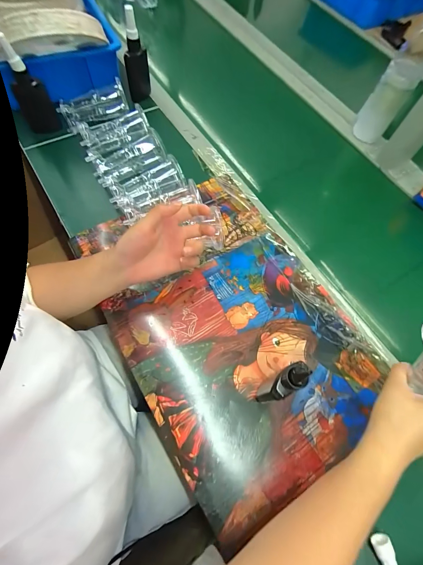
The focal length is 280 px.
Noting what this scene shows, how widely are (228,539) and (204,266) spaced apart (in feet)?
1.192

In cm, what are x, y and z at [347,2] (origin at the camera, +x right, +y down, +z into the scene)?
(43.0, -88.0, 89.0)

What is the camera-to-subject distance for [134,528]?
43.1cm

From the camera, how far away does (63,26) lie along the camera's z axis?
0.479 meters

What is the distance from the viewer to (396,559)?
0.313 m

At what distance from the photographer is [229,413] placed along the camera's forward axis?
0.377 metres

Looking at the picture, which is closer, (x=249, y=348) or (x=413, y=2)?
(x=249, y=348)

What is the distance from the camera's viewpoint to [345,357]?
1.385 ft

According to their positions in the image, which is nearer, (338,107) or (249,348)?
(249,348)

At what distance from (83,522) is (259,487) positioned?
209mm

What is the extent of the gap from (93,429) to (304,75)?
893mm

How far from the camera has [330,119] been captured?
0.685 metres

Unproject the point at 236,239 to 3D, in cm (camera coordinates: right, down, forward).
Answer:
(4.6, -7.5, 50.0)

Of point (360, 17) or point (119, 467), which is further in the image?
point (360, 17)

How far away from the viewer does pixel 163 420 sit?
366 millimetres

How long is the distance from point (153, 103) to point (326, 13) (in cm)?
76.4

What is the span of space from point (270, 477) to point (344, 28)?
4.151 feet

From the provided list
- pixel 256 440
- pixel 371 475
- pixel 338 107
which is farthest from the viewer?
pixel 338 107

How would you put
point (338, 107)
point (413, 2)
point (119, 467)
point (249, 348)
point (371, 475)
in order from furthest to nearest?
point (413, 2)
point (338, 107)
point (249, 348)
point (119, 467)
point (371, 475)

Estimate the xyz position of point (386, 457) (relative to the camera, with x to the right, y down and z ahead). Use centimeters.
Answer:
(17.5, 17.5, 27.0)

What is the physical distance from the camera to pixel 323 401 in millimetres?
393

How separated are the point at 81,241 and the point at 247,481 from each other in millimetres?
436

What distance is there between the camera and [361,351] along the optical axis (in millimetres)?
429
